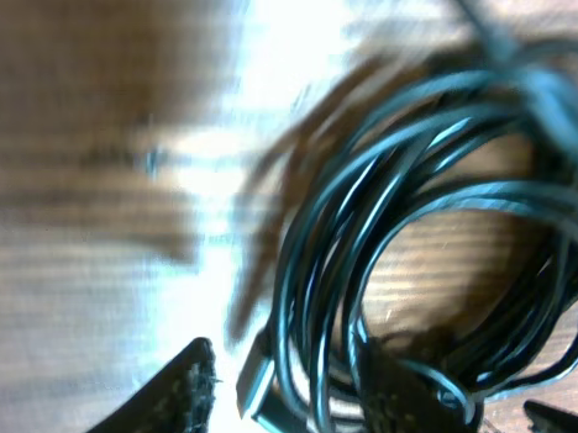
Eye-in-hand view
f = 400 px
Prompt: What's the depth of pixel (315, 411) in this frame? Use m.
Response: Its depth is about 0.127 m.

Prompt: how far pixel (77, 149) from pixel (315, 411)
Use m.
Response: About 0.102 m, straight-line.

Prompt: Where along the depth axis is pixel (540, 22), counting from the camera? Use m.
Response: Depth: 0.104 m.

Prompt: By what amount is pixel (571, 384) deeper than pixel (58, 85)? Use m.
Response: It's 0.111 m farther away.

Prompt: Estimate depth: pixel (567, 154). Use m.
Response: I'd estimate 0.118 m.

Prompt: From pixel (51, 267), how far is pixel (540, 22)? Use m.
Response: I get 0.141 m.

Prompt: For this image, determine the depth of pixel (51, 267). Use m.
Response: Roughly 0.100 m from the viewpoint.

